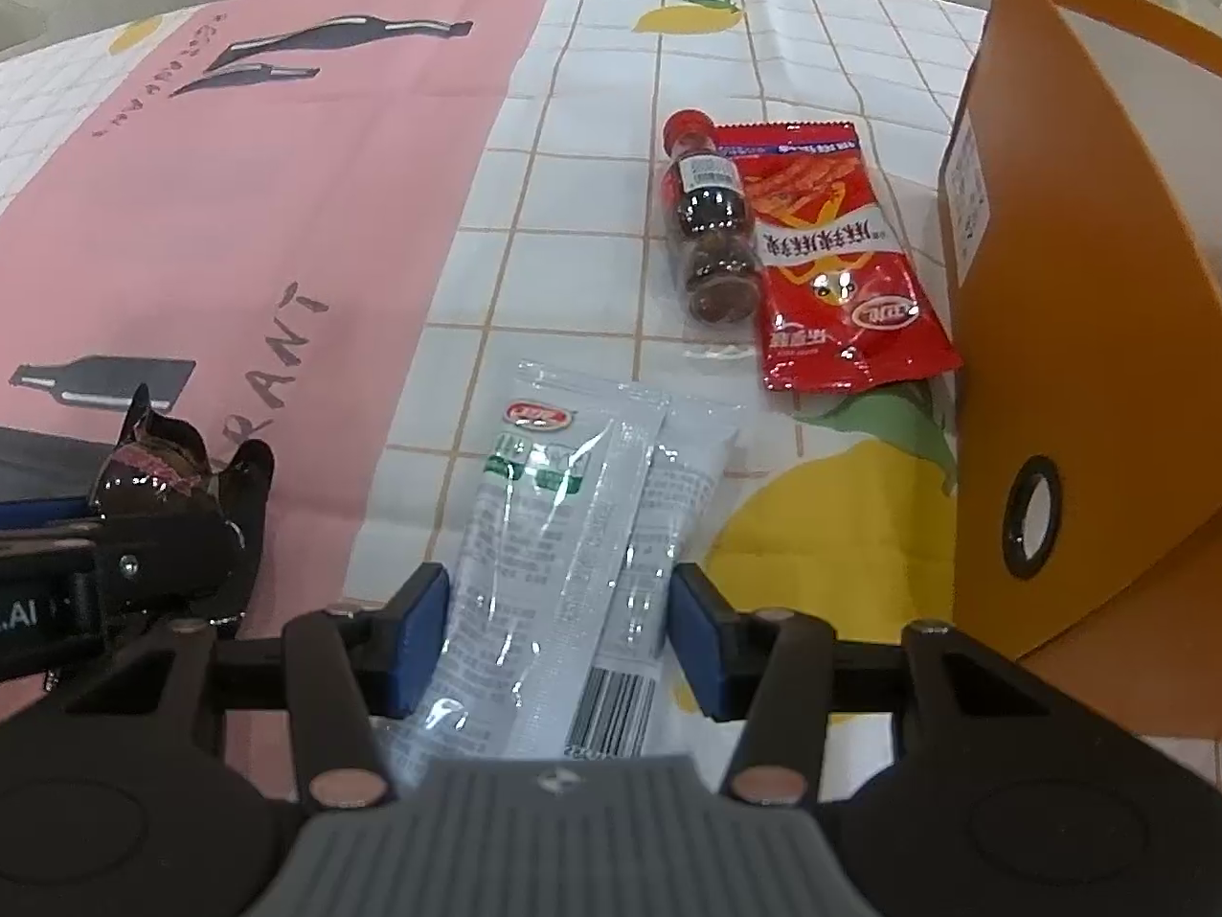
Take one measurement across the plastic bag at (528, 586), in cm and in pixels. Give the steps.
Real span ≈ 3.3 cm
Endpoints: (458, 560), (606, 616)
Apparent span = √((606 − 458)² + (616 − 560)²) = 158 px
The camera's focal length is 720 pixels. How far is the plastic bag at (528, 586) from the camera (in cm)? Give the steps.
Depth = focal length × real span ÷ apparent span = 720 × 3.3 ÷ 158 = 15.0 cm
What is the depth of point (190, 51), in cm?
39.6
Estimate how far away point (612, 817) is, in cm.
5.2
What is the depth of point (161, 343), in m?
0.235
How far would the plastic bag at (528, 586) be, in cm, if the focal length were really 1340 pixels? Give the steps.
Depth = focal length × real span ÷ apparent span = 1340 × 3.3 ÷ 158 = 28.0 cm
